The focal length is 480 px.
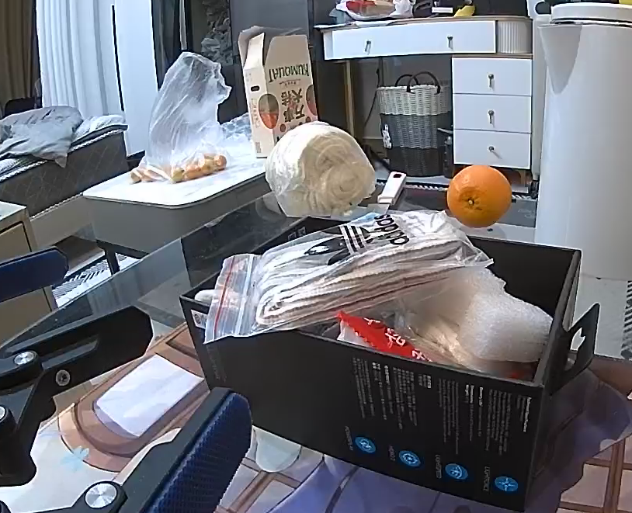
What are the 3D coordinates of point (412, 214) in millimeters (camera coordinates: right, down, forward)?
(46, -20, 225)

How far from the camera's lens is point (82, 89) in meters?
3.15

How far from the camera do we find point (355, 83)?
2.44 m

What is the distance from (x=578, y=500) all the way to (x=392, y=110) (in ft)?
7.07

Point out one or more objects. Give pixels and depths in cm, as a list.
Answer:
- red packet (383, 338): 18.4 cm

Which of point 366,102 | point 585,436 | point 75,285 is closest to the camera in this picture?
point 585,436

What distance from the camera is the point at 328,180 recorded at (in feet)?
1.74

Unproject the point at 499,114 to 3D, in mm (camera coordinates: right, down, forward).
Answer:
(735, -597, 1803)

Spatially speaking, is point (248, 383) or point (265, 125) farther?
point (265, 125)

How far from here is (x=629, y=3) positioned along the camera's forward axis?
136.0 cm

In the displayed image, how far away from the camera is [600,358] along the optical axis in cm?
24.6

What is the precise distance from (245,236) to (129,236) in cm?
80.4

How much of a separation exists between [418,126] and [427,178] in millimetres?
250

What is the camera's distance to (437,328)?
20.7cm

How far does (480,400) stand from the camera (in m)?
0.15

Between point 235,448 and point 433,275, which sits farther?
point 433,275

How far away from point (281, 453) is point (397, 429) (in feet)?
0.24

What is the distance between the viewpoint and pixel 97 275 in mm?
1634
